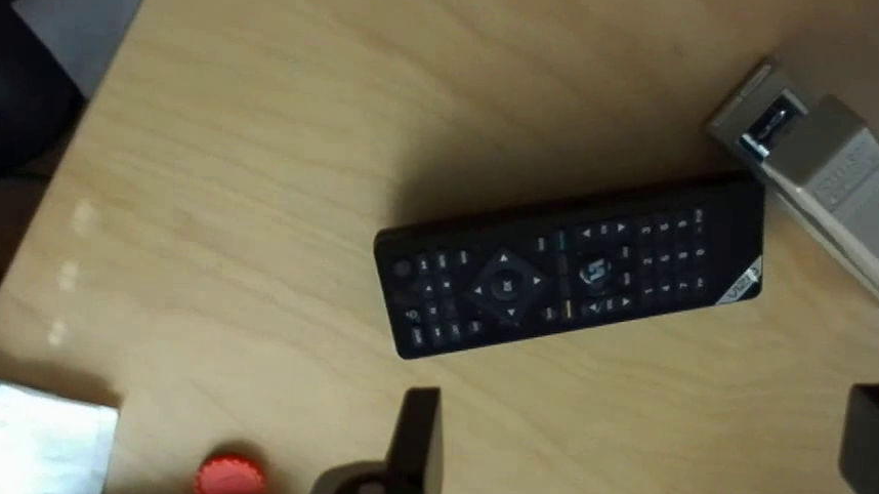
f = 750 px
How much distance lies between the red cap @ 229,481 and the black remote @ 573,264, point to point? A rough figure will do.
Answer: Estimated: 194 millimetres.
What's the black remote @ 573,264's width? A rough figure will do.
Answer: I'd put it at 52 millimetres.
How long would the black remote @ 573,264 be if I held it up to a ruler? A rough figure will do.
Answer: I'd say 156 millimetres.
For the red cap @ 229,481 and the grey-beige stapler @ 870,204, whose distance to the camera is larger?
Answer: That would be the red cap.
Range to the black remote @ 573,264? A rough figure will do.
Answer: Close to 298 millimetres.
